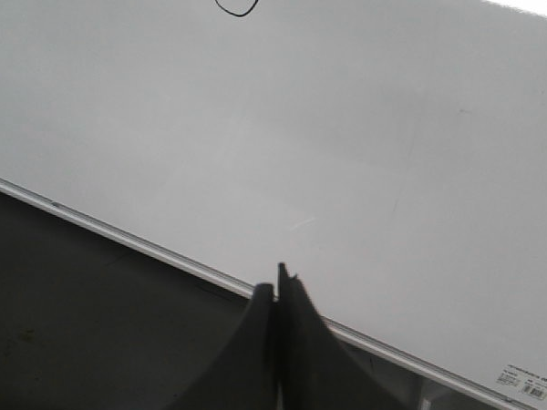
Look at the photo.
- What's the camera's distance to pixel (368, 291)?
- 44.3 cm.
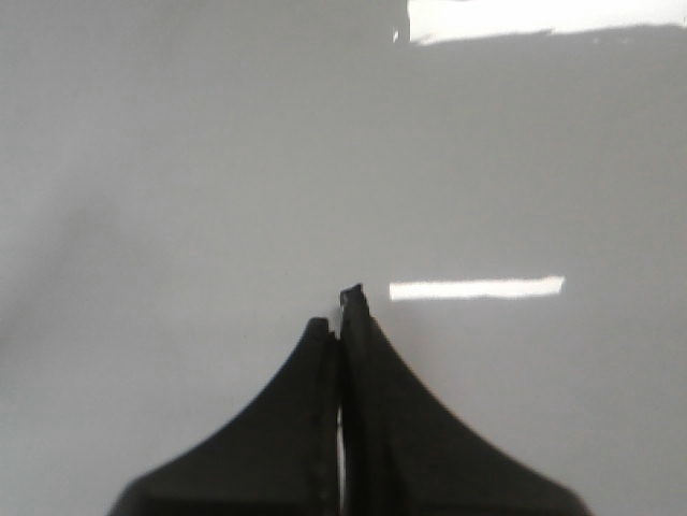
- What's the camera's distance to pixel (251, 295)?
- 42.7 cm.
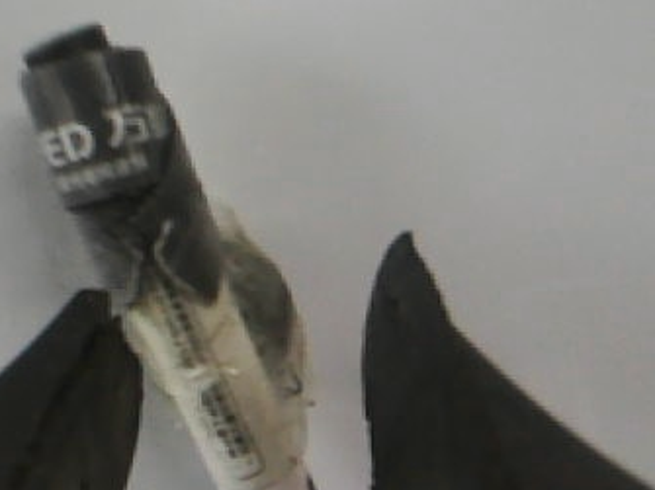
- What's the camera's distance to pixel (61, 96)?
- 13.2 cm.
